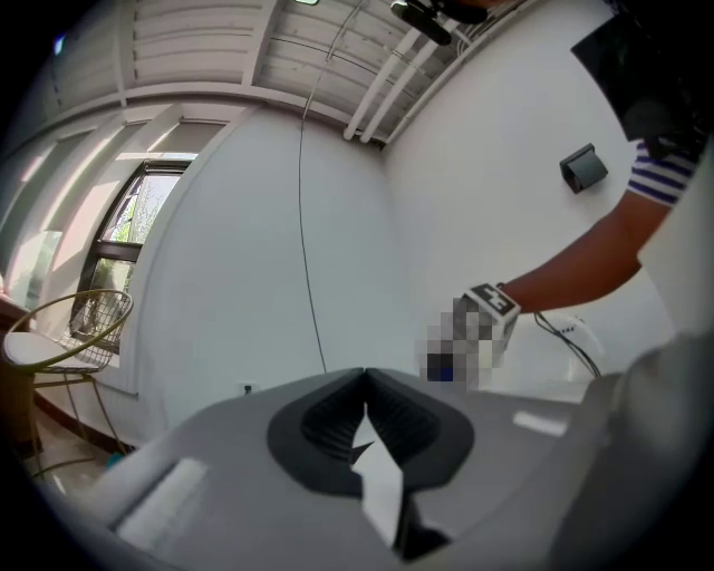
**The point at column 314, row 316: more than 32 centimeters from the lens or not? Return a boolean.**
true

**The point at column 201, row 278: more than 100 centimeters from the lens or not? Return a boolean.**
false

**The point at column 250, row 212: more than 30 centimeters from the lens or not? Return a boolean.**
true

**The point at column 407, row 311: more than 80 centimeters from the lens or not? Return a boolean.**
true

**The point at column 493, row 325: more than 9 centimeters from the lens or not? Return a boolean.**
true

